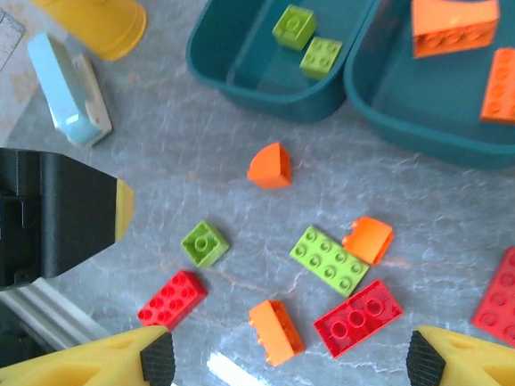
If we only count the gripper's forward direction, how far is the small orange brick near (508,98) from the fingertips? Answer: 8.8 inches.
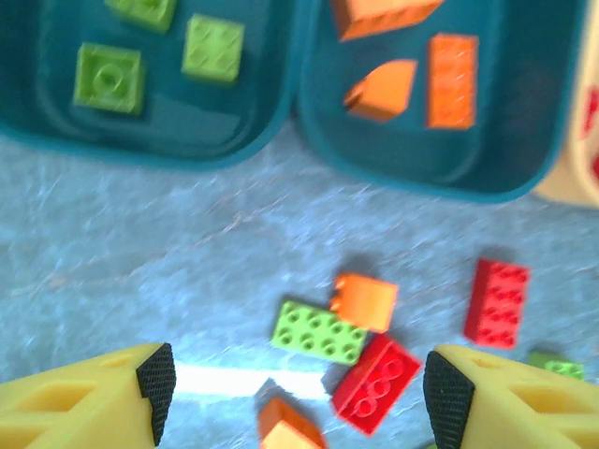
If we only count the gripper's forward direction, how far is the orange curved brick near (379,97) from the fingertips? Answer: 6.8 inches.
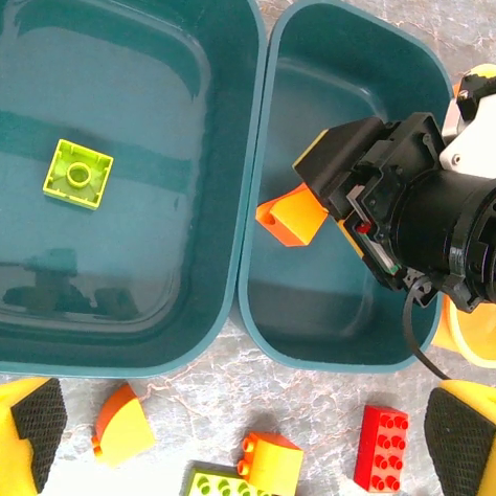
If we only count the gripper's forward direction, how far is the yellow-green lego near (79,172) from the fingertips? Answer: 6.8 inches.
